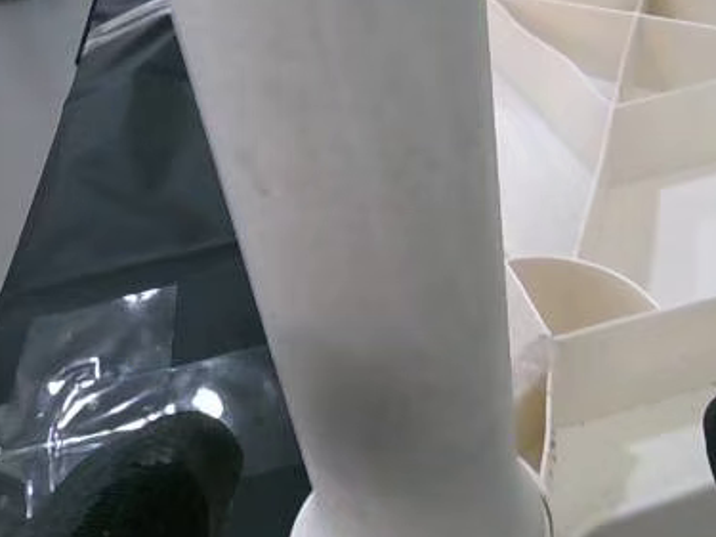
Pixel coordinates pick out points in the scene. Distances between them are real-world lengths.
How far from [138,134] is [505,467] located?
354 mm

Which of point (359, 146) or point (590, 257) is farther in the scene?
point (590, 257)

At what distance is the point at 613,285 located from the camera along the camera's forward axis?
211 millimetres

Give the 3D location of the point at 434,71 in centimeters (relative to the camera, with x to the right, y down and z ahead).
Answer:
(0.9, -2.2, 9.0)

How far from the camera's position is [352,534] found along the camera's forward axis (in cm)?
13.1

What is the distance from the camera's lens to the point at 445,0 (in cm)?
8.8

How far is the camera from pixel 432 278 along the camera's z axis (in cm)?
9.9

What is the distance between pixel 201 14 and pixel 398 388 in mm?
52

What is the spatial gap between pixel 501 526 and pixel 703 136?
0.724 ft

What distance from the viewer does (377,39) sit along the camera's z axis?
8.7 centimetres

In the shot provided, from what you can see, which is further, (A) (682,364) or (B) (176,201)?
(B) (176,201)

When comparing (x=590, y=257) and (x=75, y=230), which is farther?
(x=75, y=230)

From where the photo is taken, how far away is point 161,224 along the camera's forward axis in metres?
0.35

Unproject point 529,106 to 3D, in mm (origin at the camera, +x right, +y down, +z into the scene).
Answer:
(76, -71, 346)

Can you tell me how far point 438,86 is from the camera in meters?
0.09

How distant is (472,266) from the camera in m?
0.10

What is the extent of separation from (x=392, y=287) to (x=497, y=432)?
0.04 metres

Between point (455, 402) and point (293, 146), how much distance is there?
0.04 metres

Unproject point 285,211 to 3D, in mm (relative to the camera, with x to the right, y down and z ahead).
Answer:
(-9, -7, 97)

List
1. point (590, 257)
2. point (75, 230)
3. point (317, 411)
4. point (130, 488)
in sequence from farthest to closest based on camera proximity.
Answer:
1. point (75, 230)
2. point (590, 257)
3. point (317, 411)
4. point (130, 488)

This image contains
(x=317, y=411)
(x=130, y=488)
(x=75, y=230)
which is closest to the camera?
(x=130, y=488)

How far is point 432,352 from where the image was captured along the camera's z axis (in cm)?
10.4
